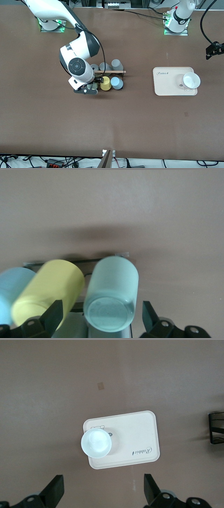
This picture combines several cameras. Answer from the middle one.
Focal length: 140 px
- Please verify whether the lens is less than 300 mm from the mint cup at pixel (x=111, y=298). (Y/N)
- Y
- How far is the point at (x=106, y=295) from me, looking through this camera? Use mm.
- 141 mm
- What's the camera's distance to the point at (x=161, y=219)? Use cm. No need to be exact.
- 27 cm
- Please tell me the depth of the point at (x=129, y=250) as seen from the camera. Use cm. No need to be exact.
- 29 cm
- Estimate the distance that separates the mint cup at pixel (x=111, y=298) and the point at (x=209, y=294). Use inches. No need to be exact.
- 12 in
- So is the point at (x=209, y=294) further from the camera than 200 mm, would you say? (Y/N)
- Y
